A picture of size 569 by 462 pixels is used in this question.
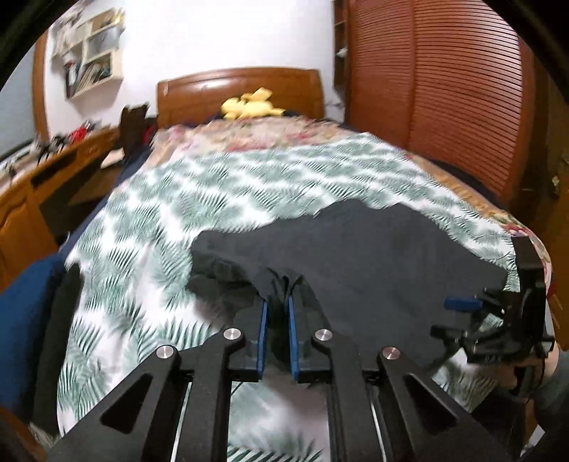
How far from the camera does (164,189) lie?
24.11 inches

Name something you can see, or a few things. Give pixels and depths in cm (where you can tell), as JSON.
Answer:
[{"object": "leaf-print cover", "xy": [149, 249], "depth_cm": 37.5}, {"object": "louvred wardrobe", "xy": [445, 89]}, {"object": "large dark grey garment", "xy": [373, 256]}, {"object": "yellow plush toy", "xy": [249, 105], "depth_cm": 141.1}]

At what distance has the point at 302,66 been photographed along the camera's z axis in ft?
5.015

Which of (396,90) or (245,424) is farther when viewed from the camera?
(396,90)

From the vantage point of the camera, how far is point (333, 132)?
3.943 feet

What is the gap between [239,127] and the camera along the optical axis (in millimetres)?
1321

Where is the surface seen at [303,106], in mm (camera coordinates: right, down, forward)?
(212, -1138, 1650)

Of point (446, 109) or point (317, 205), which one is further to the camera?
point (446, 109)

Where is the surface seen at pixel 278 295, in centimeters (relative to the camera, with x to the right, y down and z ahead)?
(0.0, 2.8, 10.8)

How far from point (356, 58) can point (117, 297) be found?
6.283 ft

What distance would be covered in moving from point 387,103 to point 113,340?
156.7 centimetres

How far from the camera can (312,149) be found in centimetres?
92.5

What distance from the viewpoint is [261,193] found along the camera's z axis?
57.7 cm

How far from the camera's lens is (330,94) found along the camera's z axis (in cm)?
173.4

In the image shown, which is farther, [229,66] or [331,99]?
[331,99]

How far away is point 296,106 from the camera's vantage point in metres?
1.629

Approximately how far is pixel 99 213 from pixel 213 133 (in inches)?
37.28

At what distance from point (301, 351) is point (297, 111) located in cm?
194.4
